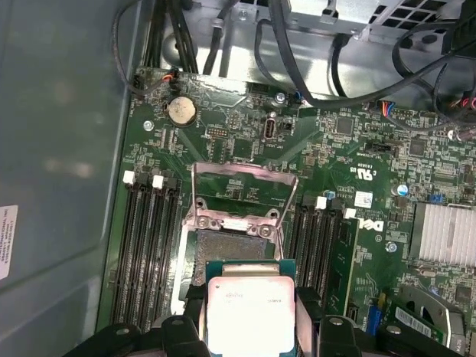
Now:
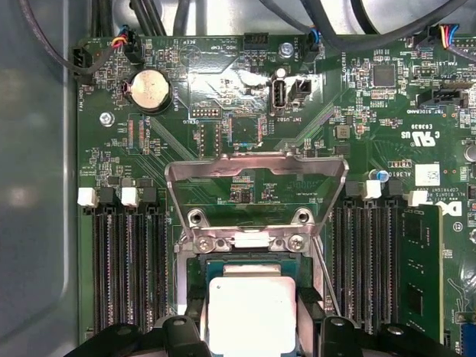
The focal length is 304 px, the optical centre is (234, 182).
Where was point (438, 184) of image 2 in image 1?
[369, 207]
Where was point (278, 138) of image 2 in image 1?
[265, 157]
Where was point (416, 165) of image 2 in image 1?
[357, 192]
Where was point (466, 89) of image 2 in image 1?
[398, 145]
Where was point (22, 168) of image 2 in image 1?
[95, 152]
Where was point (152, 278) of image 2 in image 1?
[162, 241]
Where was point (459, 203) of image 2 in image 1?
[382, 222]
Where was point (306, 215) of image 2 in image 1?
[275, 214]
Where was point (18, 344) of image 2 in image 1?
[77, 264]
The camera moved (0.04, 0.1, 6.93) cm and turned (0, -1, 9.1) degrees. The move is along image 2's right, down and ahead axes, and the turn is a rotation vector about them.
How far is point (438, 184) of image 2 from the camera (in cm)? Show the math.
In image 1: (369, 207)
Lens distortion: small
Corrected for the turn = (369, 207) rotated by (0, 1, -9.1) degrees = (378, 185)
Shift in x = 378 - 438 = -60 px
Pixels from centre = 378 - 234 = 144 px
Depth = (focal length × move right - pixels from centre × move ahead) / shift = (304 × 0.04 - 144 × 6.93) / (-60) = (12.16 - 997.92) / (-60) = -985.76 / (-60) = 16.4 cm
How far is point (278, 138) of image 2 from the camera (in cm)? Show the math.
In image 1: (265, 157)
Lens distortion: small
Corrected for the turn = (265, 157) rotated by (0, 1, -9.1) degrees = (266, 152)
Shift in y = 152 - 138 = 14 px
Pixels from centre = 152 - 182 = -30 px
Depth = (focal length × move down - pixels from centre × move ahead) / shift = (304 × 0.1 - (-30) × 6.93) / 14 = (30.4 - (-207.9)) / 14 = 238.3 / 14 = 17.0 cm
